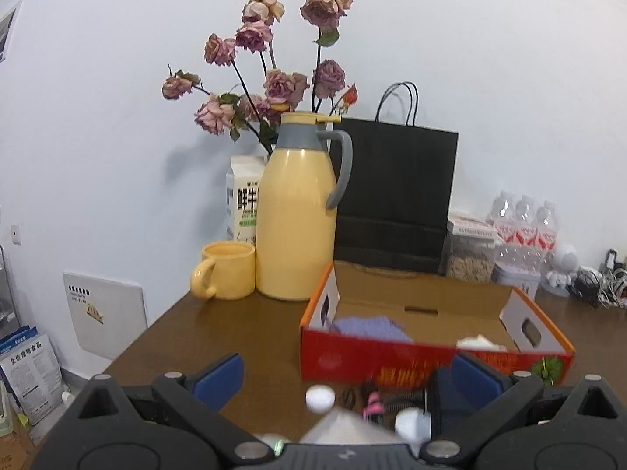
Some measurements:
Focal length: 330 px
Query: If this photo were flipped top-to-bottom, on which side of centre would the seed jar be: left or right?
Result: Right.
Query: If the robot visits the yellow thermos first and then the seed jar, which way does it travel between them, left or right?
Result: Right.
Query: With x set to the yellow mug's center column, would img[:, :x] contain the purple pouch's center?
Result: No.
